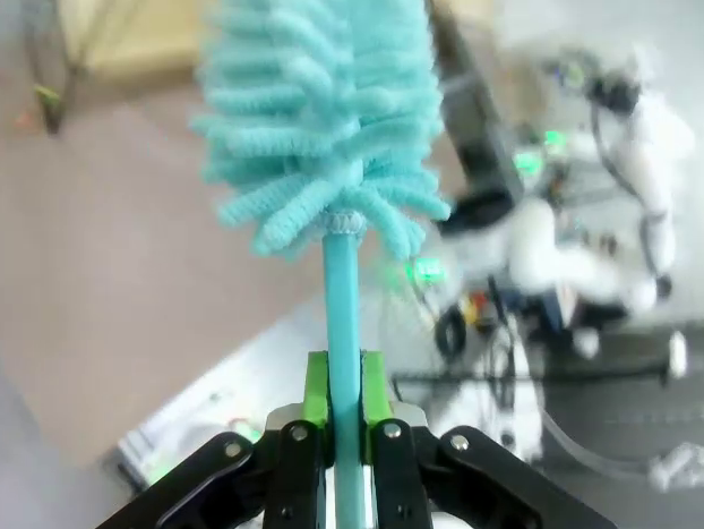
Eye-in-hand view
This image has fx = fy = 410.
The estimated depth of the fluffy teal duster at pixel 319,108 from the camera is 10.5 centimeters.
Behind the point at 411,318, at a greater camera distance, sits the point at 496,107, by 66.7 centimeters.
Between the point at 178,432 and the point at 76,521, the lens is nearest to the point at 178,432.
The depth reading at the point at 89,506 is 100.4 centimeters.
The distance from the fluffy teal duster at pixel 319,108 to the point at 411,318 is 107.5 centimeters.
